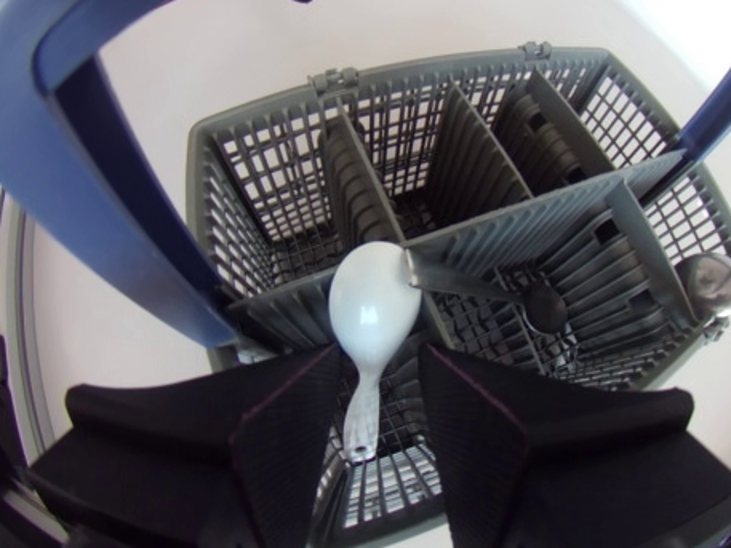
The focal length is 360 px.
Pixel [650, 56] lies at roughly 33 cm from the camera.
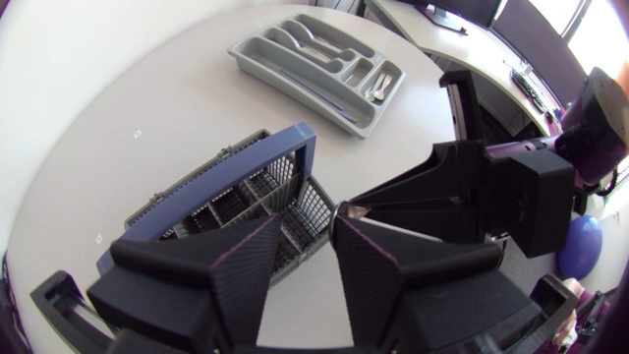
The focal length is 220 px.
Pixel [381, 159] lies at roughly 42 cm from the camera.
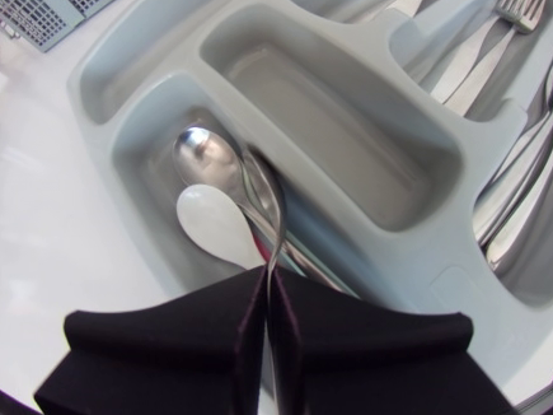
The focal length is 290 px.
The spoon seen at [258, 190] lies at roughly 12 cm from the camera.
